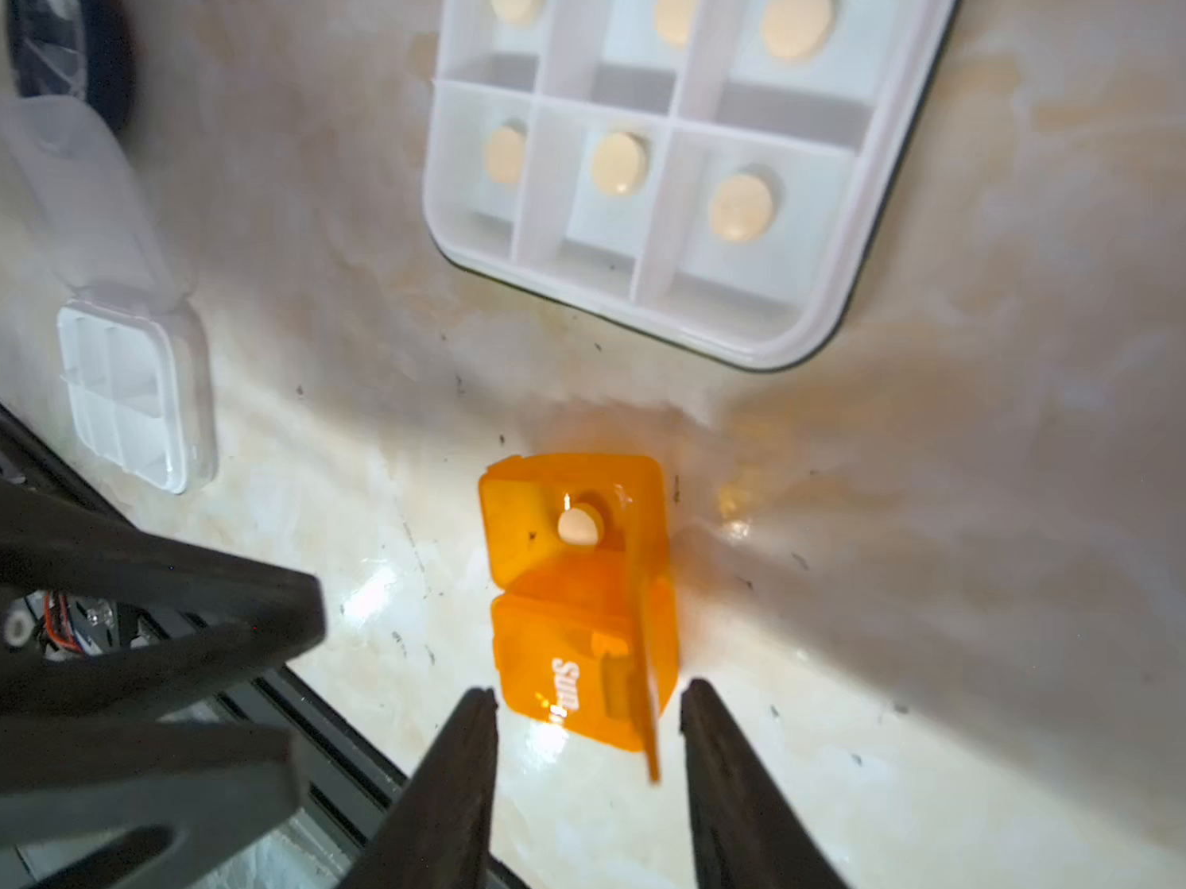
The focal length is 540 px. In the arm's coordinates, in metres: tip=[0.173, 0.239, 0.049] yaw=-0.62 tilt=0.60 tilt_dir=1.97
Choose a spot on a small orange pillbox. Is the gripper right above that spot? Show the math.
Small orange pillbox: at (570, 639)
Spot straight below the gripper: (642, 666)
Offset right in the picture ≈ -0.016 m
Offset up in the picture ≈ 0.002 m
Picture right, in the arm's axes = (cos(yaw), sin(yaw)) = (cos(-0.62), sin(-0.62)) = (0.814, -0.581)
Picture up, in the arm's axes = (-sin(yaw), cos(yaw)) = (0.581, 0.814)
Move = offset right · picture right + offset up · picture up = -0.016 · (0.814, -0.581) + 0.002 · (0.581, 0.814) = (-0.012, 0.011) m
Target = tip + move = (0.173, 0.239) + (-0.012, 0.011) = (0.161, 0.250) m
Length of the move = √((-0.012)² + 0.011²) = 0.016 m
Lined up (within 0.02 m)? 0.016 < 0.02, so yes
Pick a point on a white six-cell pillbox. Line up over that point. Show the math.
White six-cell pillbox: at (678, 114)
Spot straight below the gripper: (642, 666)
Offset right in the picture ≈ 0.006 m
Offset up in the picture ≈ 0.099 m
Picture right, in the arm's axes = (cos(yaw), sin(yaw)) = (cos(-0.62), sin(-0.62)) = (0.814, -0.581)
Picture up, in the arm's axes = (-sin(yaw), cos(yaw)) = (0.581, 0.814)
Move = offset right · picture right + offset up · picture up = 0.006 · (0.814, -0.581) + 0.099 · (0.581, 0.814) = (0.062, 0.077) m
Target = tip + move = (0.173, 0.239) + (0.062, 0.077) = (0.235, 0.316) m
Length of the move = √(0.062² + 0.077²) = 0.099 m
Already lined up (within 0.02 m)? 0.099 ≥ 0.02, so no
